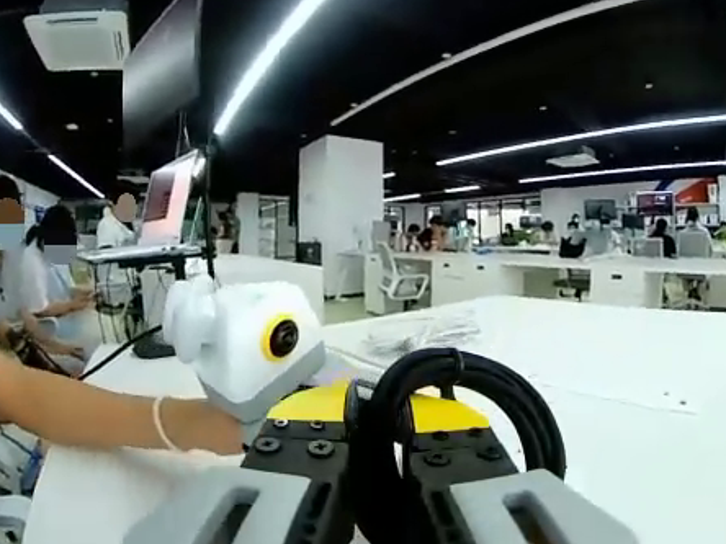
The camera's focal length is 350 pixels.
Depth estimate for the point at (x=375, y=254), please. (in feet) Reply in plain English.
Somewhere near 13.1 feet.
Is the point at (x=641, y=141) at a shallower depth than the point at (x=226, y=10)? (Y/N)
N
What's the camera's distance to the point at (x=298, y=299) (feet)? Reply in plain English.
The depth is 0.6 feet.
When you look at this picture and think about how far things are from the camera, which would you say is nearer, the point at (x=497, y=123) or the point at (x=409, y=7)? Reply in plain English.
Going with the point at (x=409, y=7).
Judging from the image, how far is the point at (x=298, y=299) from the point at (x=226, y=10) (feet)? Reply in plain English.
Close to 9.9 feet.
Depth to the point at (x=241, y=67), please. (in feet) Reply in plain English.
Its depth is about 9.8 feet.
The point at (x=497, y=123) from the point at (x=375, y=254), distance (feet)? Reply in plain English.
Estimated: 8.2 feet.
